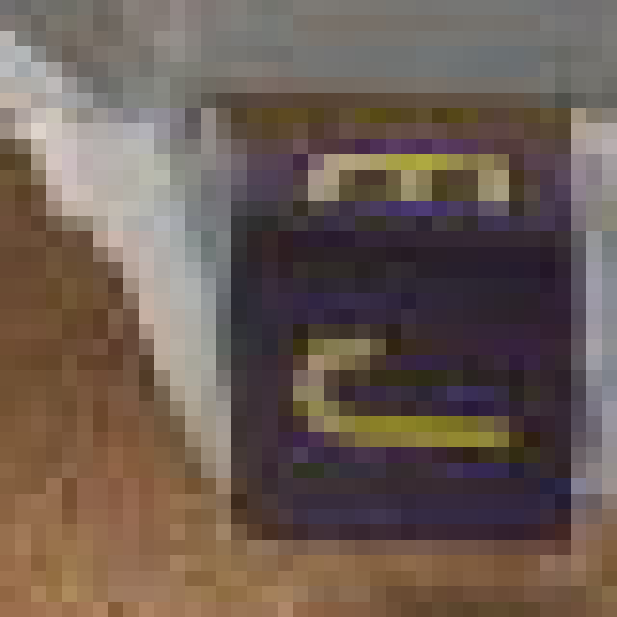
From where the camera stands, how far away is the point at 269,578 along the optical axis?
0.233 meters

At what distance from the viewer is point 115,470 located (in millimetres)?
260

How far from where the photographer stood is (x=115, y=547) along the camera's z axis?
0.790ft

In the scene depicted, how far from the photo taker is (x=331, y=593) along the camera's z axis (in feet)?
0.757

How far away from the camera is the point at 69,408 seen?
27.9 centimetres

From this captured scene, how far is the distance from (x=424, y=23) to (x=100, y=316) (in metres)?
0.164

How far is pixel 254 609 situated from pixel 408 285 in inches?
2.99

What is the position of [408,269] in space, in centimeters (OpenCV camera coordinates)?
(1.0, -0.4, 16.8)

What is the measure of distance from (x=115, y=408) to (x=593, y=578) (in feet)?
0.292

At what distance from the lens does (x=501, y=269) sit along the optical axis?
16.7cm

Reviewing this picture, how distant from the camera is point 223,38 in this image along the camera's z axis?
439mm

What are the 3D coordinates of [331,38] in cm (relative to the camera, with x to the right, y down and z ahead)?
(0.6, -7.2, 44.0)

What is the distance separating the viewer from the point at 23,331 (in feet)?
1.002

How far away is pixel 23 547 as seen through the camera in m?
0.240

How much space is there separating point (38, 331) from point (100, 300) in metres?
0.017

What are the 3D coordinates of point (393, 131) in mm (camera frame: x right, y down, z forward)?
(22, -45, 418)
